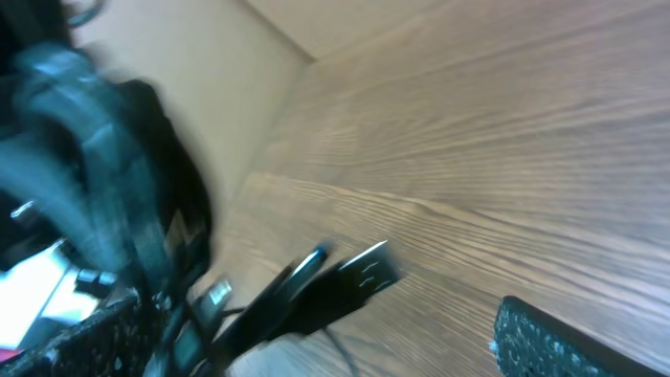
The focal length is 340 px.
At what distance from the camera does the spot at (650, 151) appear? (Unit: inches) 9.7 inches.
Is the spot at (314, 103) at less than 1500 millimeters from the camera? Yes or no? Yes.
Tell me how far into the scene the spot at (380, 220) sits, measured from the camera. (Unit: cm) 44.2 centimeters.
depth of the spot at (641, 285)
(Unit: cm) 21.5 centimeters.
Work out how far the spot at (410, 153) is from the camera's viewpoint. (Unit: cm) 45.9 centimeters.
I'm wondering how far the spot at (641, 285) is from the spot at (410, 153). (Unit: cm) 28.2 centimeters.
